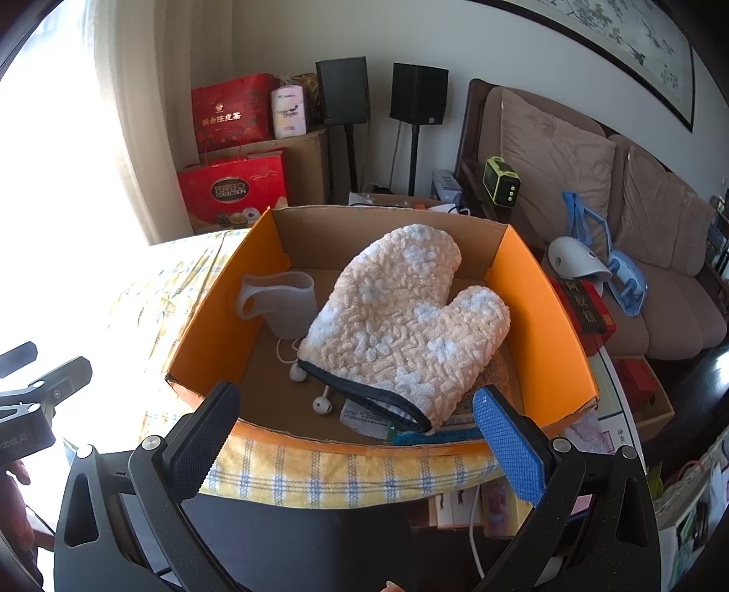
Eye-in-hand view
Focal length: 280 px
Between the spot at (x=285, y=92) and the spot at (x=484, y=147), the one that comes first in depth is the spot at (x=285, y=92).
Between the spot at (x=195, y=265) and the orange cardboard box near (x=542, y=314), the one that comes first in depth is the orange cardboard box near (x=542, y=314).
Between the fluffy oven mitt near (x=401, y=328) and the spot at (x=437, y=106), the one that comes first in depth is the fluffy oven mitt near (x=401, y=328).
Between the translucent cup near (x=282, y=305) and the spot at (x=216, y=315), the one that comes first in depth is the spot at (x=216, y=315).
Between the spot at (x=526, y=380) and the spot at (x=171, y=330), the one that comes first in depth is the spot at (x=526, y=380).
Going straight from the orange cardboard box near (x=542, y=314) to the translucent cup near (x=282, y=305) covers 243 mm.
